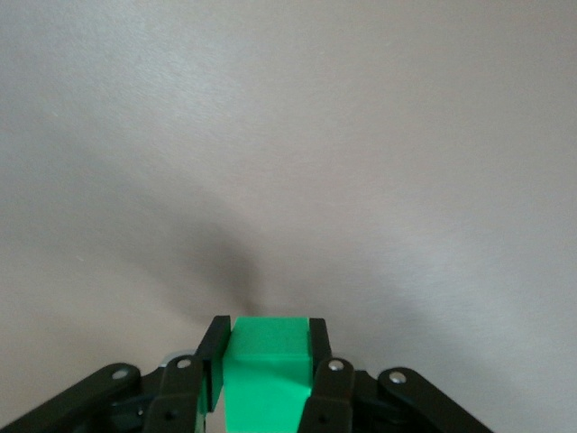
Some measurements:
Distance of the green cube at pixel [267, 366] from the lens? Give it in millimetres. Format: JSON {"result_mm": 132}
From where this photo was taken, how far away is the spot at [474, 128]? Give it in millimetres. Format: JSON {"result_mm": 194}
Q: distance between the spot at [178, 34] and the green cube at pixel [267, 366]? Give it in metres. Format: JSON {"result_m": 0.170}
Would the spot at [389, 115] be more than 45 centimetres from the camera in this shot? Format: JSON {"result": false}
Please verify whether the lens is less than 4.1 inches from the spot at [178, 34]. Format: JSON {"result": false}
